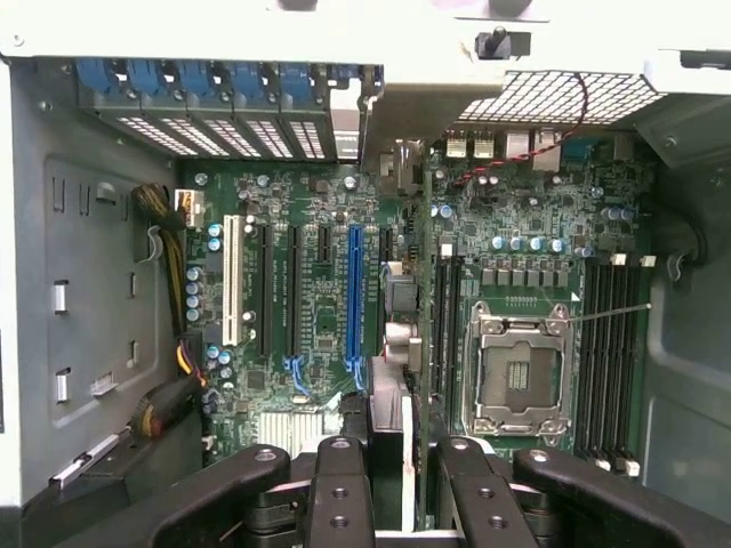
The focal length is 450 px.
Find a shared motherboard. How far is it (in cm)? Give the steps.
Location: (298, 246)
Opposite edges: (187, 300), (640, 298)
Span in the image = √((640 − 187)² + (300 − 298)²) = 453 px
True span ≈ 31.0 cm
Depth = focal length × true span / span in the image = 450 × 31.0 / 453 = 30.8 cm
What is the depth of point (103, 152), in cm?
21.5
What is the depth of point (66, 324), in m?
0.192
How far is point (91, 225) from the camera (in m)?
0.210
